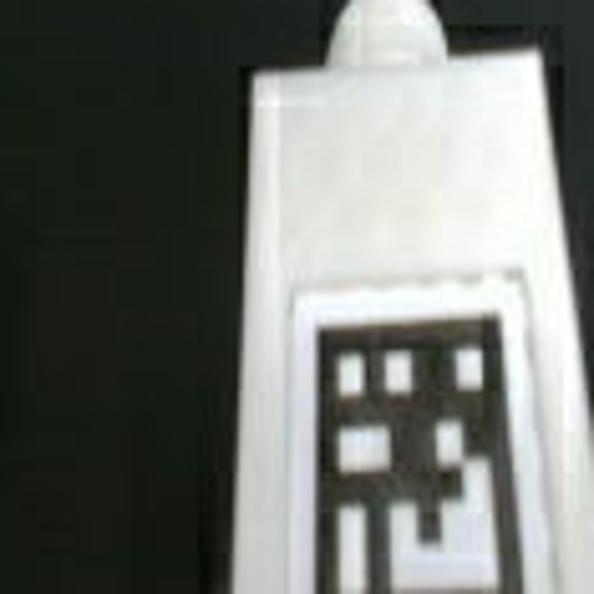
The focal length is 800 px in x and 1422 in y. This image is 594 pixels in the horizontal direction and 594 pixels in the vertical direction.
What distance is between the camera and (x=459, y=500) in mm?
68

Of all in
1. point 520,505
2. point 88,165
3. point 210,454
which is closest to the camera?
point 520,505

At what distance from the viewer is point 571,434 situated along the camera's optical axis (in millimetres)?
70

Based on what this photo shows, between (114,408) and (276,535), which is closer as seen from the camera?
(276,535)

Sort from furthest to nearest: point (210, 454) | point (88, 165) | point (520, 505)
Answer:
1. point (88, 165)
2. point (210, 454)
3. point (520, 505)

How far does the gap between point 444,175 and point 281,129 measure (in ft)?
0.055

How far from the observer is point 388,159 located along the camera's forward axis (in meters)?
0.079

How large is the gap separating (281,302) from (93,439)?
5.9 centimetres

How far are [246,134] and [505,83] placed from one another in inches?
2.78

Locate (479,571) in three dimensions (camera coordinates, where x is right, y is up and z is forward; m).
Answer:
(0.015, -0.013, 0.066)

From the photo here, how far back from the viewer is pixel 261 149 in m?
0.082

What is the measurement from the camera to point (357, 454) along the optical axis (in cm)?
7.0

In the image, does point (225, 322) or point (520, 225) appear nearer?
point (520, 225)

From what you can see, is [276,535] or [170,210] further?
[170,210]

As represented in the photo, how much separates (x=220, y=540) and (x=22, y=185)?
2.23 inches

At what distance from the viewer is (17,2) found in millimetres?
164

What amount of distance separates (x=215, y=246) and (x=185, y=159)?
0.013m

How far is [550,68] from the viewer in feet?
0.463

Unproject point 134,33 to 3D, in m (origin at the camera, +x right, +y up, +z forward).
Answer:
(-0.031, 0.029, 0.157)

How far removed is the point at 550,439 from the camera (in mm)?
69

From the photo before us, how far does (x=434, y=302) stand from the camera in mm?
74

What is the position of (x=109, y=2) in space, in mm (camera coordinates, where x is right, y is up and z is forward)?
(-37, 33, 161)

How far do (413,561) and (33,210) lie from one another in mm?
97
